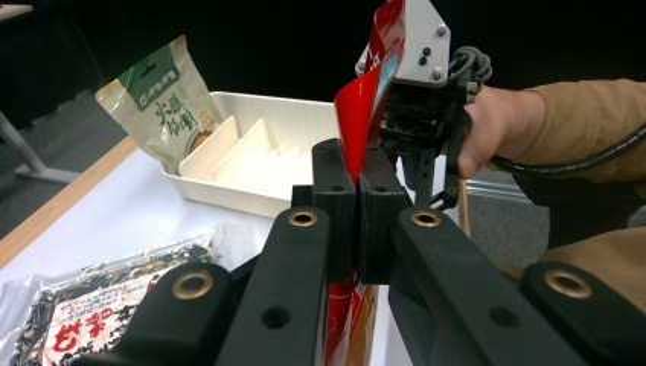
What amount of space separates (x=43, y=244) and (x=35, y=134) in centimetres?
205.3

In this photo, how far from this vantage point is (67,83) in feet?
6.982

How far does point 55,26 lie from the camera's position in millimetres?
2006

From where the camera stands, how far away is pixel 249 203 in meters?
0.394

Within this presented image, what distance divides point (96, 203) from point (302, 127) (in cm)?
30.4

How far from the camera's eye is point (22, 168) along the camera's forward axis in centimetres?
160.5

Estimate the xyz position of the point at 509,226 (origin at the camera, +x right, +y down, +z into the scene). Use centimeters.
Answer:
(68.4, 15.8, 120.4)

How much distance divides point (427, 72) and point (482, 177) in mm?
1354

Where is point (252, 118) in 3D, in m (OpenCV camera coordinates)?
(-0.102, -0.094, 0.478)

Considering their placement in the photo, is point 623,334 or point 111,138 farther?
point 111,138

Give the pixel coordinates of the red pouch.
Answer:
(366,107)

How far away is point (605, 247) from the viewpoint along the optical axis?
0.304 m

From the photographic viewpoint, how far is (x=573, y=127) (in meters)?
0.300

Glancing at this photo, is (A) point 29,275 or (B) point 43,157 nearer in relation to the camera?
(A) point 29,275

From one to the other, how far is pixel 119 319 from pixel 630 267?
45.2cm

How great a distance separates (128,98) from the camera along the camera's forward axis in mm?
358

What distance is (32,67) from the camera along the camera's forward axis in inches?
75.88

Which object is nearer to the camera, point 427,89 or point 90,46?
point 427,89
